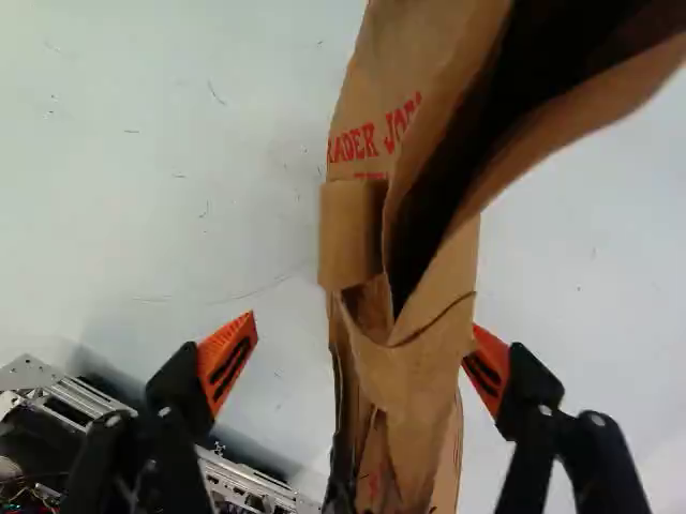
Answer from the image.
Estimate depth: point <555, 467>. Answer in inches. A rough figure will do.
approximately 22 in
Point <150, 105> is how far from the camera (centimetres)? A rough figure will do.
approximately 30 cm
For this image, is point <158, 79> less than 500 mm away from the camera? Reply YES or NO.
YES
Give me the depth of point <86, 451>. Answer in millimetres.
approximately 90 mm
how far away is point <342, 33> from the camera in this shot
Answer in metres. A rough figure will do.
approximately 0.28 m
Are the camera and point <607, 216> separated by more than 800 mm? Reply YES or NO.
NO
